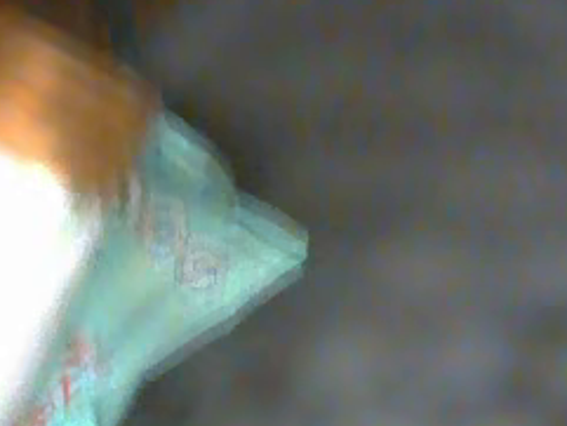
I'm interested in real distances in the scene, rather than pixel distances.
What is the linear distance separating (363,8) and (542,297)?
0.361ft

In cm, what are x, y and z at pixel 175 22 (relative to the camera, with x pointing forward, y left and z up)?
(25.7, 3.7, 6.3)

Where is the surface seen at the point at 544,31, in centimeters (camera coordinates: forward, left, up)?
(26.8, -8.1, 5.7)

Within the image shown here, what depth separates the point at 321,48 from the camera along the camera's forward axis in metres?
0.27

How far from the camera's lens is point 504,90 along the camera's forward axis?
26.7cm

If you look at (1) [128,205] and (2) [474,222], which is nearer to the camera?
(1) [128,205]

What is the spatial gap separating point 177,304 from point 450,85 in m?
0.12

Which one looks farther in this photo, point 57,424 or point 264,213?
point 264,213

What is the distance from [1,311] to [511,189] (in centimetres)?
16.4

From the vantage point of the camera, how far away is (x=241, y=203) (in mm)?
255

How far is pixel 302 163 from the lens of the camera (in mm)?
260

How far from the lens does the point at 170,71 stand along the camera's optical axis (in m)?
0.26

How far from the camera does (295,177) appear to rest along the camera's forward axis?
0.26 metres

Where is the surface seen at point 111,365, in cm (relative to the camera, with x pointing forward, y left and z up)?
(23.9, 5.5, -4.9)

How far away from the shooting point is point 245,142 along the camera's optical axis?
10.24 inches

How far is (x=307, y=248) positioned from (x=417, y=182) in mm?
42

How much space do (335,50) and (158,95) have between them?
0.06 metres

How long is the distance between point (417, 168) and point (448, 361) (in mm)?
63

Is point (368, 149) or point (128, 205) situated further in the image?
point (368, 149)

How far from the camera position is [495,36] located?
270mm

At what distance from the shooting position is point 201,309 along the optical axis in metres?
0.25
